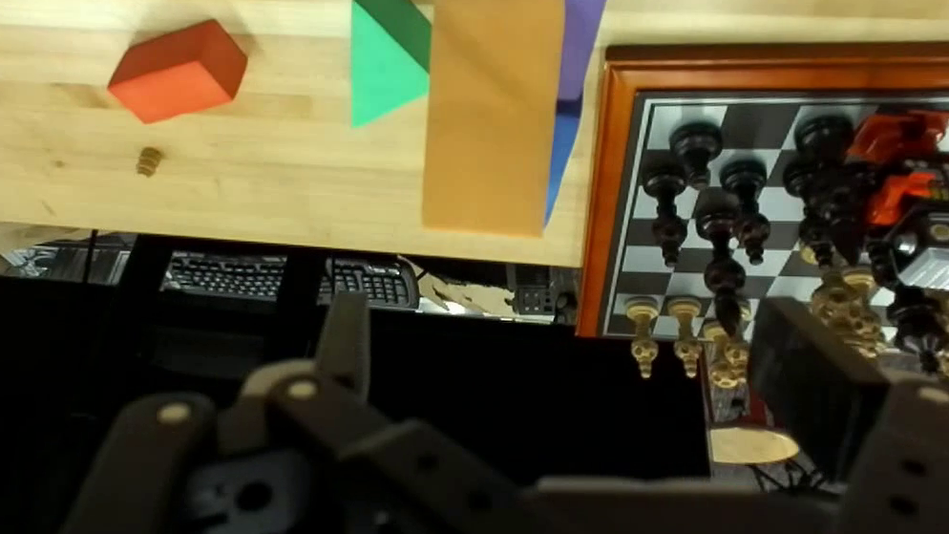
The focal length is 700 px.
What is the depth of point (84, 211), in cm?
65.1
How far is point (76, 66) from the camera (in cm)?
47.6
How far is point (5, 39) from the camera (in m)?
0.461
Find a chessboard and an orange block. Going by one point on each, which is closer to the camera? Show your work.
Chessboard: pixel (823, 57), depth ≈ 37.6 cm
Orange block: pixel (493, 111), depth ≈ 20.7 cm
Compare the depths: 20.7 < 37.6
Answer: orange block
